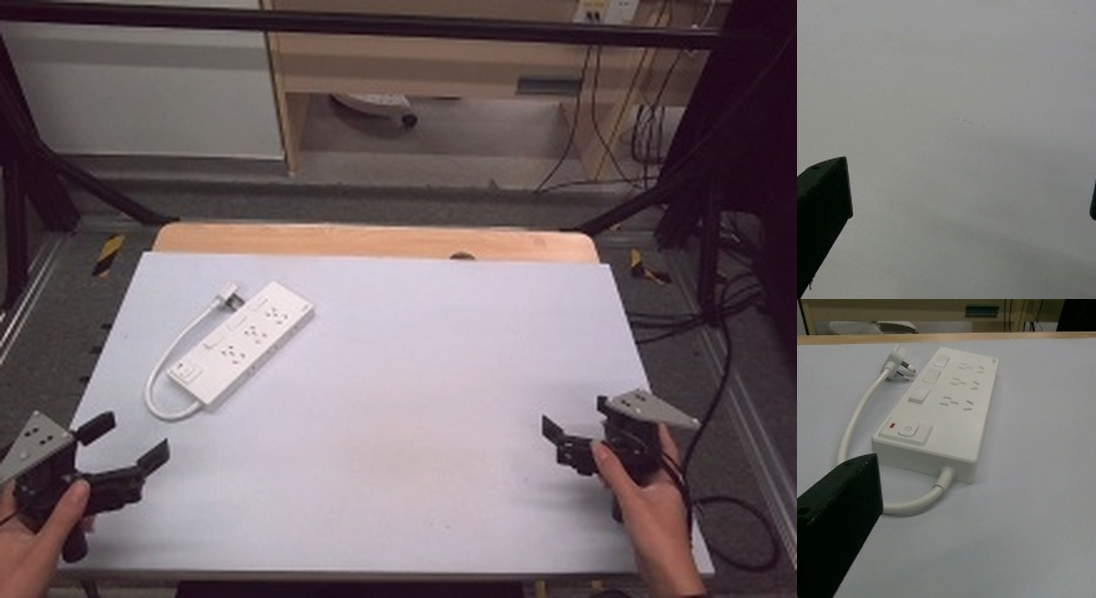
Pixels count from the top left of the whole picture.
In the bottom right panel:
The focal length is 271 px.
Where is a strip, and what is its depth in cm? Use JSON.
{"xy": [946, 405], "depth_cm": 26.5}
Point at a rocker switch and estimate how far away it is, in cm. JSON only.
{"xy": [909, 431], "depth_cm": 22.0}
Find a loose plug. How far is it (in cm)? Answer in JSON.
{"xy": [899, 363], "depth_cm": 32.0}
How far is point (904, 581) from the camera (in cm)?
15.9
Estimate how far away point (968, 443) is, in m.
0.227
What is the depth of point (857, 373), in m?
0.337
